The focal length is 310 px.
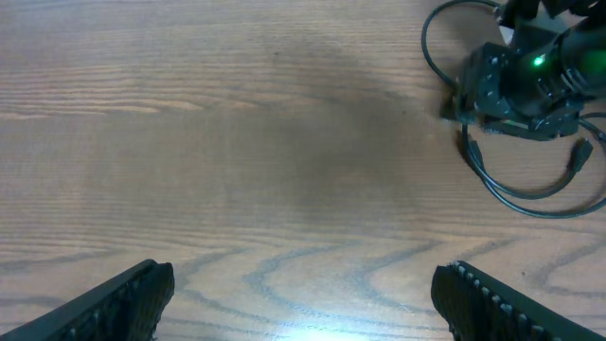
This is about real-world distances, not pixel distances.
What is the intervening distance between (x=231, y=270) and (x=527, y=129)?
32.6 centimetres

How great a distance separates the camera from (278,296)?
335mm

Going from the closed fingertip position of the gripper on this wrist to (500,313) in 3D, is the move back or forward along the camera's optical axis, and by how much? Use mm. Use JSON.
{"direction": "back", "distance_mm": 22}

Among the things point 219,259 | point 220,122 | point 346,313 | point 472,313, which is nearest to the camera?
point 472,313

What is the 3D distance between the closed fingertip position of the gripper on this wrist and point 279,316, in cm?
26.5

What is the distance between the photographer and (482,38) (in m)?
0.416

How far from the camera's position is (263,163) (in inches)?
14.97

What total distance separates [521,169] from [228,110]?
0.366 metres

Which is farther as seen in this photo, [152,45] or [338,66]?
[152,45]

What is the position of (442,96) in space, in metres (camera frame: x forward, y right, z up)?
(0.393, 0.176, 0.096)

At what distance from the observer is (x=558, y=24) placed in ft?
0.910

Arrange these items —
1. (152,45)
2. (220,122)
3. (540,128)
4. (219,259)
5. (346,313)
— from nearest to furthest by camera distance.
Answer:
(540,128)
(346,313)
(219,259)
(220,122)
(152,45)

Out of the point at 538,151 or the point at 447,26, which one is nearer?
the point at 538,151

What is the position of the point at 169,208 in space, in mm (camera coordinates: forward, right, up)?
(371, -164, -46)

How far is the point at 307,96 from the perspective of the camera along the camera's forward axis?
15.93 inches

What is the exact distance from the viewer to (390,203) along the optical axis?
1.169 ft

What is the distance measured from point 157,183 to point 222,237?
11.0 cm

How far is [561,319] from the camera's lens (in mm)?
63

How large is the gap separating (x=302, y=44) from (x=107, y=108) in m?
0.282

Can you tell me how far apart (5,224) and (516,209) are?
612 mm

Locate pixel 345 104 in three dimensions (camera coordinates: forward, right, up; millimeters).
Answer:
(398, 51, 85)

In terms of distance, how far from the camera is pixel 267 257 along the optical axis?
347 millimetres

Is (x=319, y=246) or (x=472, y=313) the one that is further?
(x=319, y=246)

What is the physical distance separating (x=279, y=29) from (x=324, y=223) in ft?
0.924

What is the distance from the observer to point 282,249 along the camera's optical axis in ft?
1.144

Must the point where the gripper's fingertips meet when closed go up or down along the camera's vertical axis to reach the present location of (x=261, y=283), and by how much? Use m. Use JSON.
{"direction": "down", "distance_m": 0.091}

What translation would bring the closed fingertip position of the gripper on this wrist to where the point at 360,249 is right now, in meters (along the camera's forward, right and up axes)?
(0.248, 0.062, -0.054)
